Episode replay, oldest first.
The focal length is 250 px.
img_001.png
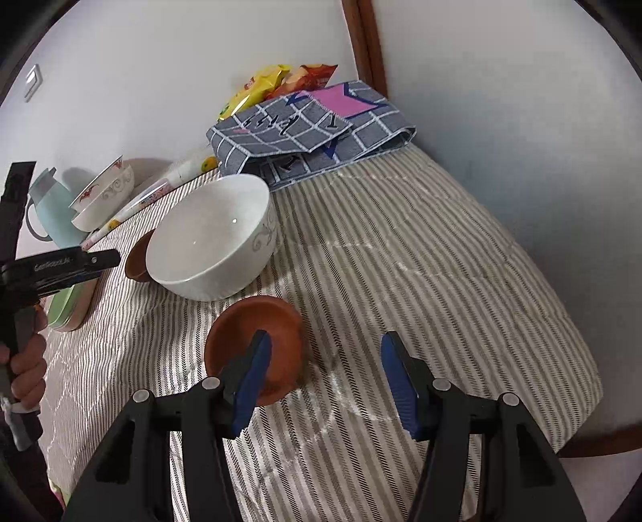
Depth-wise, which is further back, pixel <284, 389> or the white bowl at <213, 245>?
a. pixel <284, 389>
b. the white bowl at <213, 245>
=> b.
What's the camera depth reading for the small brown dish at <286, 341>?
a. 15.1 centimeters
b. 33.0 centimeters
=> a.
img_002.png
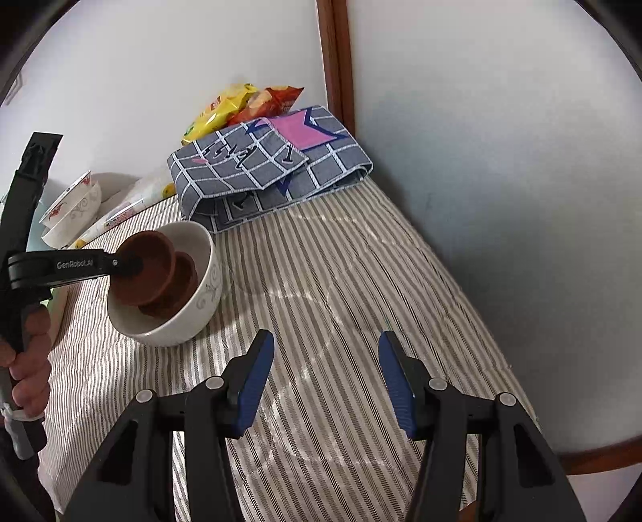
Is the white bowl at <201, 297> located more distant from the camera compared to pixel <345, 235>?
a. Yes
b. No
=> b.
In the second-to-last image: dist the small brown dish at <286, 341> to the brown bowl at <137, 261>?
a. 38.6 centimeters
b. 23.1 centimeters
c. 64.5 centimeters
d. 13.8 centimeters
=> b.
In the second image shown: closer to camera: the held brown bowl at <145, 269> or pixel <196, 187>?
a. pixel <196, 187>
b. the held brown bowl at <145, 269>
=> b.
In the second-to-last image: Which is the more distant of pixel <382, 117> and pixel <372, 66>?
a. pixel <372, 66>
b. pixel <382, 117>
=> a.
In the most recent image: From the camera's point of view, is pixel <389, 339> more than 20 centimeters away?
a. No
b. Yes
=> a.
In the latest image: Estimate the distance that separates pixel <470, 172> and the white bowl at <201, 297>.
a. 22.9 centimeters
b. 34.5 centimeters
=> b.
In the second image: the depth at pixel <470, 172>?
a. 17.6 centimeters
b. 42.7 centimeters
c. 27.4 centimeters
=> c.
